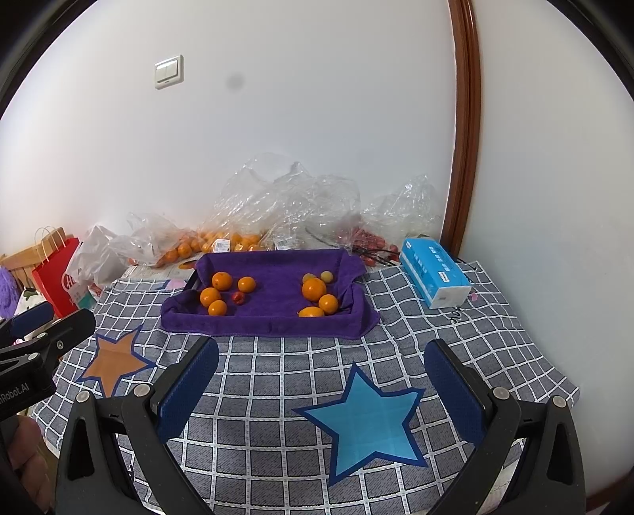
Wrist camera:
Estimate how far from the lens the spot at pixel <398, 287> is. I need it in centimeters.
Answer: 46.1cm
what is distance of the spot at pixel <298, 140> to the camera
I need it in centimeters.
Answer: 54.6cm
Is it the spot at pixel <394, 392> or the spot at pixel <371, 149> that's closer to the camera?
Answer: the spot at pixel <394, 392>
